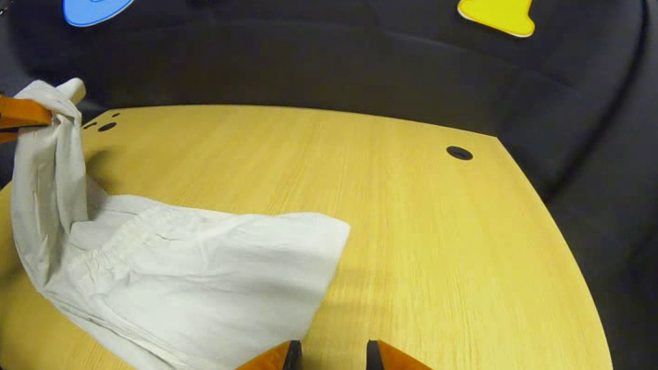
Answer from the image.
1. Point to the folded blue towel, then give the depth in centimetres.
I can't spot any folded blue towel.
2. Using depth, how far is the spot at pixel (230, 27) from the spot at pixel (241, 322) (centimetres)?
Roughly 59.2 cm in a straight line.
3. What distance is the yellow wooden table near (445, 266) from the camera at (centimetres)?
30.9 cm.
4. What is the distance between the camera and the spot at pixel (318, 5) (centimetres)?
46.9 cm, roughly.
